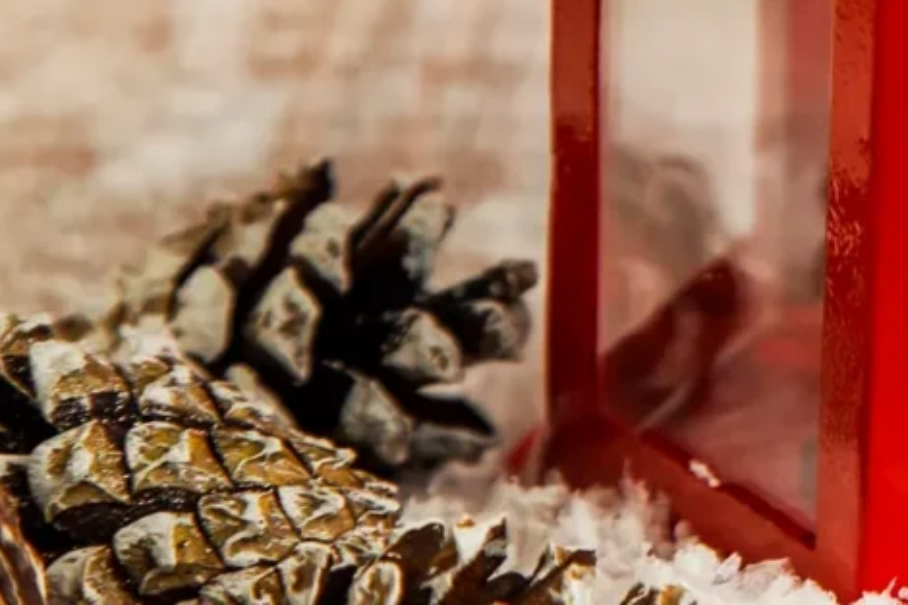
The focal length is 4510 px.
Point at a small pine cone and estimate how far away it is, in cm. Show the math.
Location: (339, 316)
Endpoints: (151, 252), (516, 356)
Apparent span = sqrt((516 - 151)^2 + (356 - 252)^2) = 380 px
Physical span: about 3.7 cm
Depth = focal length * physical span / apparent span = 4510 * 3.7 / 380 = 43.9 cm
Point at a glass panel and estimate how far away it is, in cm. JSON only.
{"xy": [711, 111], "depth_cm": 45.4}
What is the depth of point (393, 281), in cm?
43.9
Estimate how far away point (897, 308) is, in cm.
38.9
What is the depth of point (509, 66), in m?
0.53
